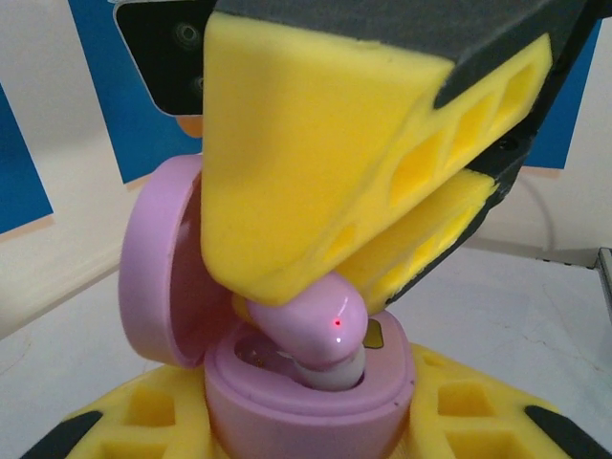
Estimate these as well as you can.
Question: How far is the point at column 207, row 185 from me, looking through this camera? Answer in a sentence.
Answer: That's 5.3 cm.

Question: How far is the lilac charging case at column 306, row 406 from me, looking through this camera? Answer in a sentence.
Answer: That's 5.5 cm.

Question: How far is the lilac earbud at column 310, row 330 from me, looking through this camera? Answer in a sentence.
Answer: That's 5.3 cm.

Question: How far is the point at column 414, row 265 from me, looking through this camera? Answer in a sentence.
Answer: That's 8.6 cm.

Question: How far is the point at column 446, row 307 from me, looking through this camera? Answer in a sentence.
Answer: That's 50.2 cm.

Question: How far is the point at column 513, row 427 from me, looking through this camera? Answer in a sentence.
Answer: That's 5.6 cm.

